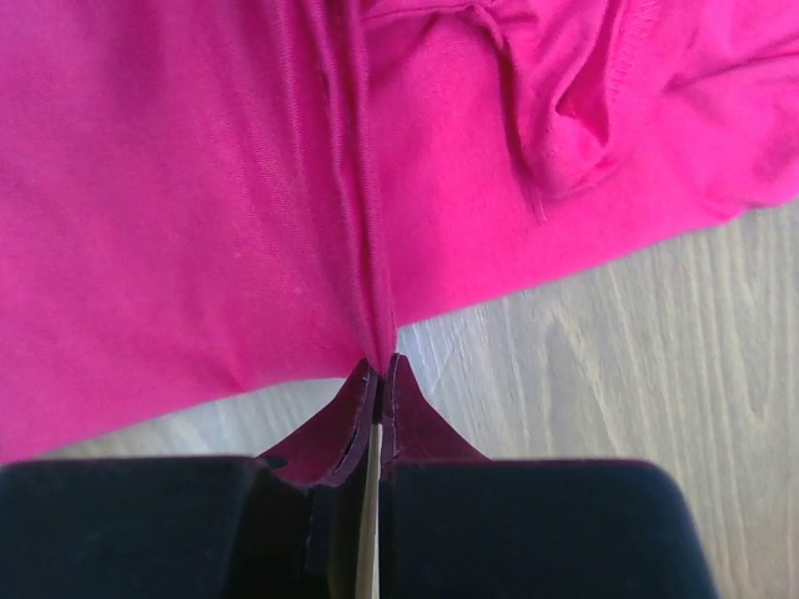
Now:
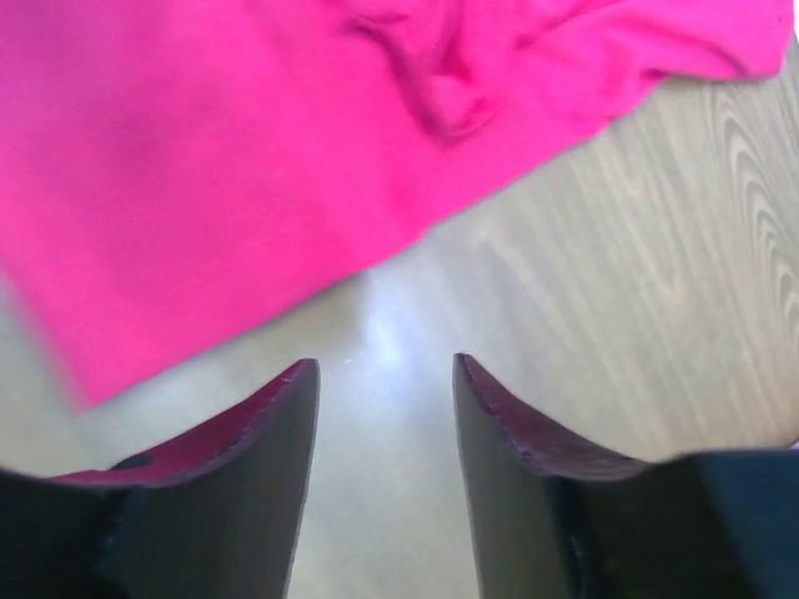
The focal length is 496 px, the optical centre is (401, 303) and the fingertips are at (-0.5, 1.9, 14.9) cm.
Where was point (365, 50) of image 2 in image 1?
[474, 56]
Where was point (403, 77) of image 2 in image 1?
[513, 103]
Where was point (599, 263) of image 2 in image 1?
[683, 373]
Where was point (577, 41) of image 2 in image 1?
[742, 97]
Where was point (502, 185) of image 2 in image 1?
[598, 262]
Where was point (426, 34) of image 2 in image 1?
[554, 49]
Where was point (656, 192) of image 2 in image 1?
[775, 301]
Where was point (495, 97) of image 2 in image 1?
[619, 151]
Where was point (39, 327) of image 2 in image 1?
out of view
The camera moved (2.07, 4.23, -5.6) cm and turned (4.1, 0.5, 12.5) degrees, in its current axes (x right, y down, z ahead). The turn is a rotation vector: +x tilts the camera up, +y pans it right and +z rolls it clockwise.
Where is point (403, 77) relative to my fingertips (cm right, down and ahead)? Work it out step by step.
In image 1: (513, 103)
Lens distortion: small
Without the rotation = (513, 103) rotated by (-4.1, -0.5, -12.5) degrees = (465, 125)
Parallax in x = 465 - 403 = 62 px
Pixels from centre = 465 - 401 = 64 px
Depth = (focal length × move right - pixels from centre × move ahead) / parallax = (496 × 2.07 - 64 × (-5.6)) / 62 = (1026.72 - (-358.4)) / 62 = 1385.12 / 62 = 22.3 cm
Right of the camera = (x - centre x) × depth / focal length = (403 - 401) × 22.3 / 496 = 0.1 cm
Down from the camera = (y - centre y) × depth / focal length = (77 - 303) × 22.3 / 496 = -10.2 cm
Offset = (right, down, depth) - fingertips = (0.1, -10.2, 22.3) - (-0.5, 1.9, 14.9) = (0.6, -12.1, 7.4) cm
Between the fingers? no
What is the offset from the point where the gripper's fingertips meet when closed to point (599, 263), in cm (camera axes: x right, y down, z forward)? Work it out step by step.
In image 1: (683, 373)
Lens distortion: small
Without the rotation = (683, 373) rotated by (-4.1, -0.5, -12.5) degrees = (692, 346)
Parallax in x = 692 - 599 = 93 px
Pixels from centre = 692 - 401 = 291 px
Depth = (focal length × move right - pixels from centre × move ahead) / parallax = (496 × 2.07 - 291 × (-5.6)) / 93 = (1026.72 - (-1629.6)) / 93 = 2656.32 / 93 = 28.6 cm
Right of the camera = (x - centre x) × depth / focal length = (599 - 401) × 28.6 / 496 = 11.4 cm
Down from the camera = (y - centre y) × depth / focal length = (263 - 303) × 28.6 / 496 = -2.3 cm
Offset = (right, down, depth) - fingertips = (11.4, -2.3, 28.6) - (-0.5, 1.9, 14.9) = (11.9, -4.2, 13.7) cm
Between the fingers? no
